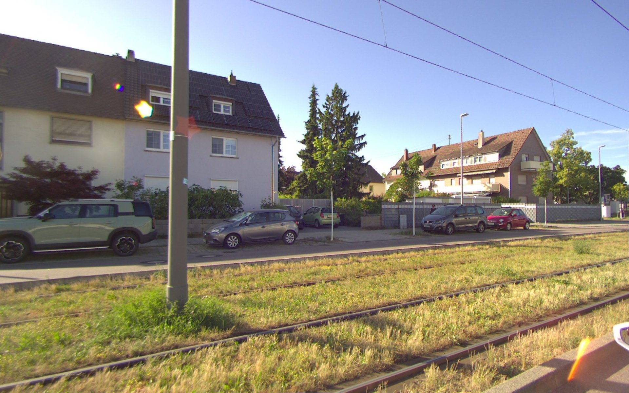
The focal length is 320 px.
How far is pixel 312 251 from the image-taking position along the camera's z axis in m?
11.0

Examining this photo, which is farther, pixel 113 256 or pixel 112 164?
pixel 112 164

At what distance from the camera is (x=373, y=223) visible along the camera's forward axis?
21.3m

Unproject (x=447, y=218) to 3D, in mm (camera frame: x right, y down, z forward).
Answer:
(7688, 1128, 18899)

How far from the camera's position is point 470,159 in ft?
153

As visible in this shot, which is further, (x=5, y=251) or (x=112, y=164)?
(x=112, y=164)

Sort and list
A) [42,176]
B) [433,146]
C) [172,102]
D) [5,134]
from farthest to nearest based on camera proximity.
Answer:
[433,146] → [5,134] → [42,176] → [172,102]

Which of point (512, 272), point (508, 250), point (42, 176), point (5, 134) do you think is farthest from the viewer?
point (5, 134)

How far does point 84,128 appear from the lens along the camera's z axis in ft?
59.9

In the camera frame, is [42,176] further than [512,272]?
Yes

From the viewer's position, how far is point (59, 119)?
697 inches

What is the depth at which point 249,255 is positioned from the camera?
1013 cm

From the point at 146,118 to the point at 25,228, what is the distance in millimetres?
11208

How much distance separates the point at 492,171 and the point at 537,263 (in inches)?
1548

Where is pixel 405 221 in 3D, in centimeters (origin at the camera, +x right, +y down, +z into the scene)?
(620, 154, 2264)

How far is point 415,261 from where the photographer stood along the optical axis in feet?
27.6

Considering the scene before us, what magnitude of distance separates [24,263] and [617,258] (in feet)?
54.2

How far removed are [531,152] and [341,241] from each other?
1621 inches

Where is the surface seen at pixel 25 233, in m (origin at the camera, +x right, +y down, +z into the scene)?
(-8.45, 0.96, 9.34)

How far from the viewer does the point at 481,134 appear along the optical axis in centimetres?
4819

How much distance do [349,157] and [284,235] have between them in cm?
3124

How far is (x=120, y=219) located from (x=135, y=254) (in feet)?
3.94

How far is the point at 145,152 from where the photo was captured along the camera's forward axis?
19.7m
